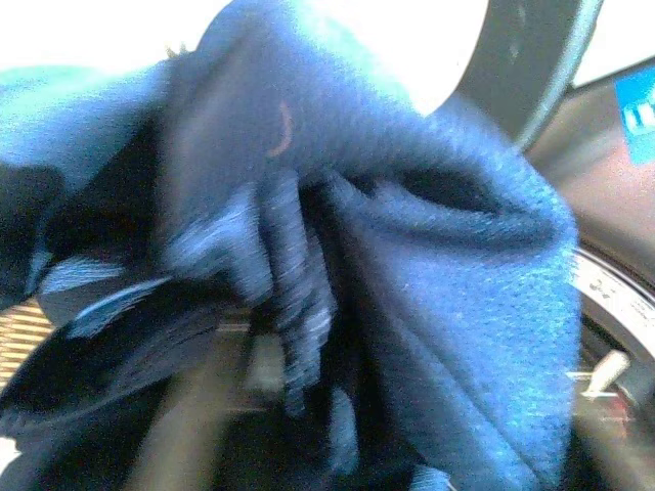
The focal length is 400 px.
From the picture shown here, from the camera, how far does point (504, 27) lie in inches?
8.03

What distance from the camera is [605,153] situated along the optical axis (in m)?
0.253

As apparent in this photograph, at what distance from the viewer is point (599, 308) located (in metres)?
0.252

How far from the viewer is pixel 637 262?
0.238 metres

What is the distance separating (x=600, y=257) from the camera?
0.252 meters

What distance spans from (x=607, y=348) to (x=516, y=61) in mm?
183

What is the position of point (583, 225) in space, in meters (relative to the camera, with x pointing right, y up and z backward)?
(0.169, 0.016, -0.259)

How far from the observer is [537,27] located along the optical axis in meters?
0.201

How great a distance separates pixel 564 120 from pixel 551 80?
0.203 feet

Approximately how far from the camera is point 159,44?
0.227m

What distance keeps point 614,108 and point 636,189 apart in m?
0.054

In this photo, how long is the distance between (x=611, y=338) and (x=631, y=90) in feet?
0.506

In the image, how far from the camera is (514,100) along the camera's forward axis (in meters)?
0.225

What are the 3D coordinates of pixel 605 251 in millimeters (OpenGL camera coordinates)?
(177, -1, -250)

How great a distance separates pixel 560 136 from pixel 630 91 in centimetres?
4.4

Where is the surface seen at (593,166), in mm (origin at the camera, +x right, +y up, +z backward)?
(174, 54, -257)

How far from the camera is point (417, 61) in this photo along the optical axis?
0.227 m
